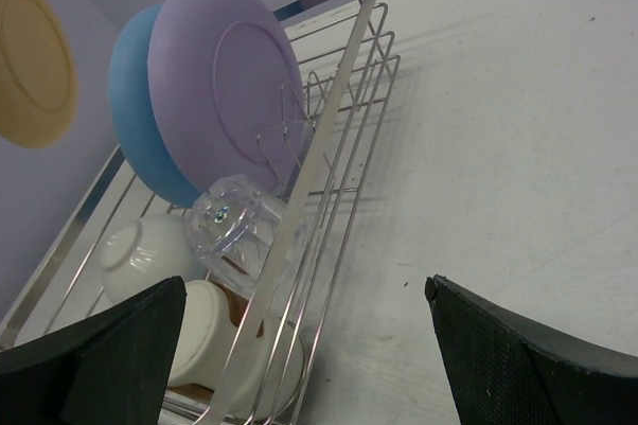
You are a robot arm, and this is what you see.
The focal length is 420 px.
Input: Is the white bowl near (146, 252) to the right of the parallel jaws?
Output: No.
Input: which way does the white bowl near (146, 252) move in the image to get to the blue plate near (140, 139), up or down?
Output: Up.
Input: Does a forward move of 220mm leave the gripper's fingertips short of the white bowl near (146, 252)?
Output: No.
